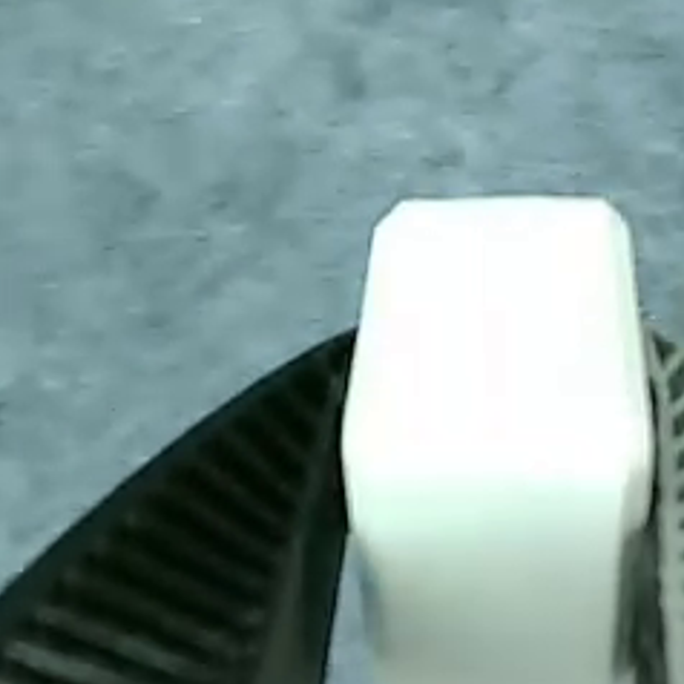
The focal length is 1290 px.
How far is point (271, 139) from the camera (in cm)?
15.1
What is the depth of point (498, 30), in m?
0.144
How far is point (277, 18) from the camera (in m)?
0.145
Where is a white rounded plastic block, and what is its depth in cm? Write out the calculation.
Position in the image: (478, 475)
Edges: (349, 505), (648, 505)
Apparent size = 648 − 349 = 299 px
True size ≈ 2.5 cm
Depth = focal length × true size ÷ apparent size = 1290 × 2.5 ÷ 299 = 10.8 cm
